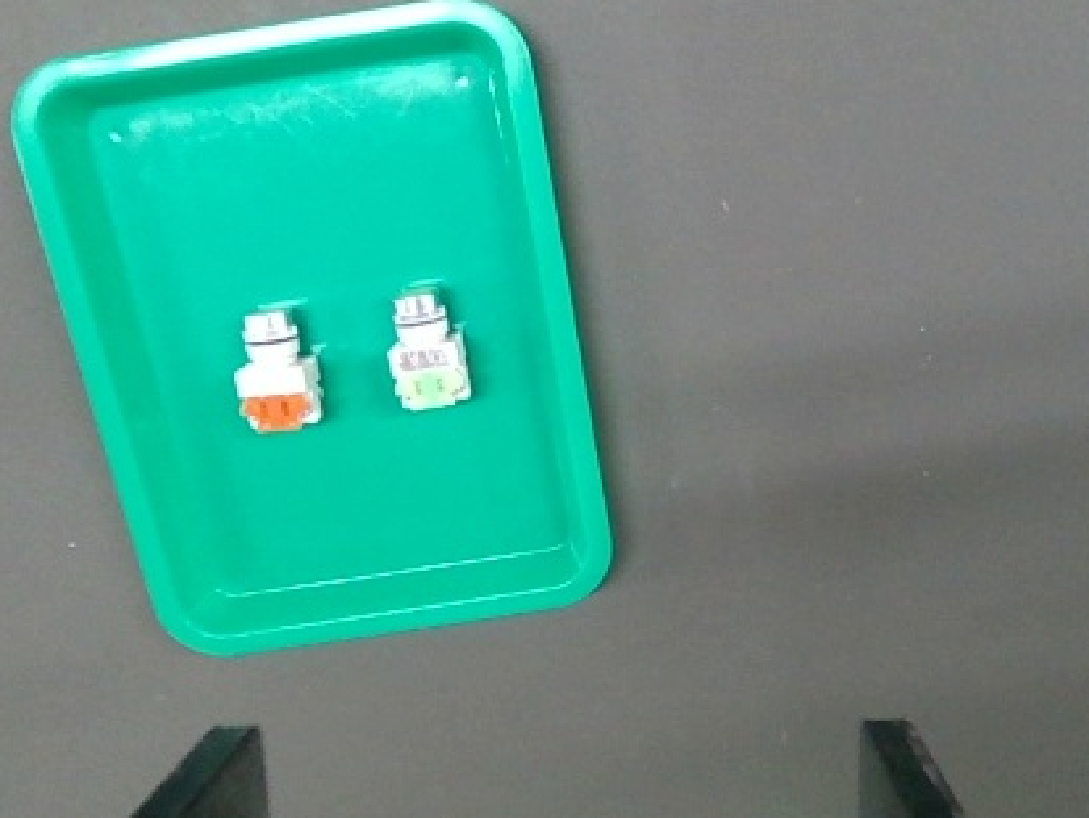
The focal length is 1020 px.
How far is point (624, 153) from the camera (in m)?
0.55
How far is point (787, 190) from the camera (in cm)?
55.4
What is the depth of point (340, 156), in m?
0.54
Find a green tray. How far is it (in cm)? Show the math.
Pixel: (316, 169)
Edges: (261, 29), (361, 634)
Size in the image = √((361 - 261)² + (634 - 29)²) = 613 px
True size ≈ 33.2 cm
Depth = focal length · true size / size in the image = 1020 · 33.2 / 613 = 55.2 cm
